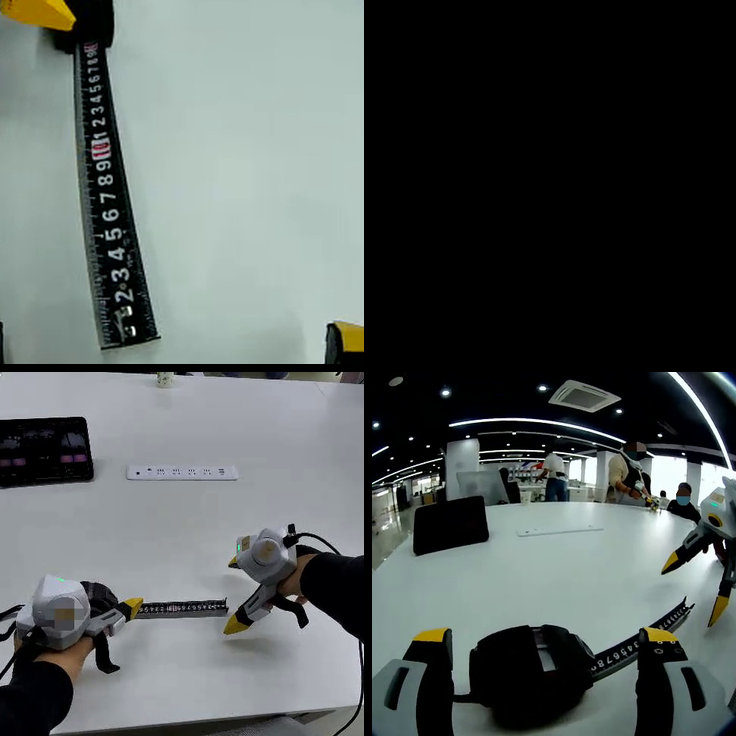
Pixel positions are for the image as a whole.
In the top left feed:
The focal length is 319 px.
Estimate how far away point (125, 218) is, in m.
0.15
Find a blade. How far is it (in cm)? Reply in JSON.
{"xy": [109, 223], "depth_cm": 14.9}
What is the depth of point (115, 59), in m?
0.22
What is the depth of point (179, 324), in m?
0.13
